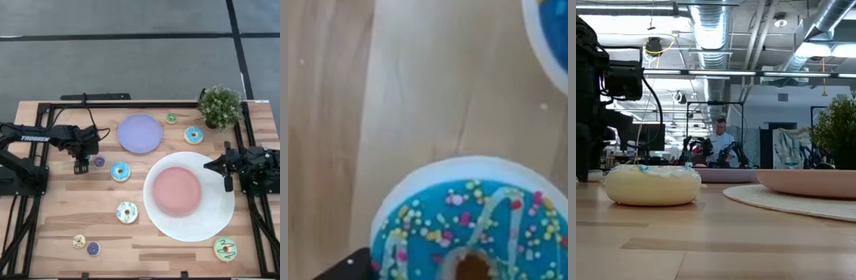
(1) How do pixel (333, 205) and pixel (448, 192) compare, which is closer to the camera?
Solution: Pixel (448, 192).
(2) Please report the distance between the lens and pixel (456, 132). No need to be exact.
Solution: 10 centimeters.
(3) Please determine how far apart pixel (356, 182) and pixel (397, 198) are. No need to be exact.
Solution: 2 centimeters.
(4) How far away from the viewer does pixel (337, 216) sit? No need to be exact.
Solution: 11 centimeters.
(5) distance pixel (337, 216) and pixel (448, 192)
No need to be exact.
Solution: 4 centimeters.
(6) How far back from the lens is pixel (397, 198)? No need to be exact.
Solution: 9 centimeters.
